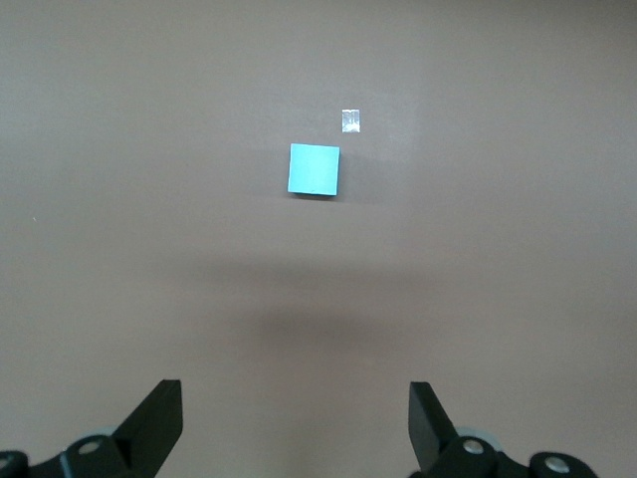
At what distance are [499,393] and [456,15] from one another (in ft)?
1.784

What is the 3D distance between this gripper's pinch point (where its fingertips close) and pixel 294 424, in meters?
0.496

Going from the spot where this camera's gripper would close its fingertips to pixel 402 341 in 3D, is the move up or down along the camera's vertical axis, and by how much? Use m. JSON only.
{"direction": "down", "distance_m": 0.084}

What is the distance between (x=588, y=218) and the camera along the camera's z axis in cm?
53.9

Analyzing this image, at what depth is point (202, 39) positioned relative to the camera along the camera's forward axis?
51.3 centimetres

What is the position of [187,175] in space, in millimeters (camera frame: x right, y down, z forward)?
(-189, -96, 544)

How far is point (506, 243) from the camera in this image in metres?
0.548

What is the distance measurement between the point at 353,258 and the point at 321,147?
0.165 meters

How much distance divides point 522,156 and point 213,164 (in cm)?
42.8

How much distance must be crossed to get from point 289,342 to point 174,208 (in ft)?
0.847

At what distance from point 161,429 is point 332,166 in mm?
400

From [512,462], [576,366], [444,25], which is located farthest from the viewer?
[576,366]

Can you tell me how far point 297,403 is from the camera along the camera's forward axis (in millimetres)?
600

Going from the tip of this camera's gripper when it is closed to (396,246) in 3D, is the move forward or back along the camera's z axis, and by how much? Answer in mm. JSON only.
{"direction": "forward", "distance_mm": 389}

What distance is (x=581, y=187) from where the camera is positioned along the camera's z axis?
53.2 centimetres

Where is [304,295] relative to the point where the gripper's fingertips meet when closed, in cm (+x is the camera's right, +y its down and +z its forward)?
(-1.6, 1.4, 40.5)

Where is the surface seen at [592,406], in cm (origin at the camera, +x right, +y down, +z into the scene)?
(41.6, 25.1, 58.7)

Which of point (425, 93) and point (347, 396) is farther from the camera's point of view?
point (347, 396)

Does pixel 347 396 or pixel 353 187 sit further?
pixel 347 396

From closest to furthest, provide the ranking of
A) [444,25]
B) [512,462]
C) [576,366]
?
1. [512,462]
2. [444,25]
3. [576,366]

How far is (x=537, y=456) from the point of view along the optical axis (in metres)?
0.100

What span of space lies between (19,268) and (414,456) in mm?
674

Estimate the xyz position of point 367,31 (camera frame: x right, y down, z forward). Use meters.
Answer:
(0.061, -0.280, 0.506)

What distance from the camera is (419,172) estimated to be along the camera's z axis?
53.5 centimetres

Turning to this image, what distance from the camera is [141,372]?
59.8 centimetres

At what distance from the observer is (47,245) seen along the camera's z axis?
1.860 ft

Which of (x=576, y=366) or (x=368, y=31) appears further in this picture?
(x=576, y=366)
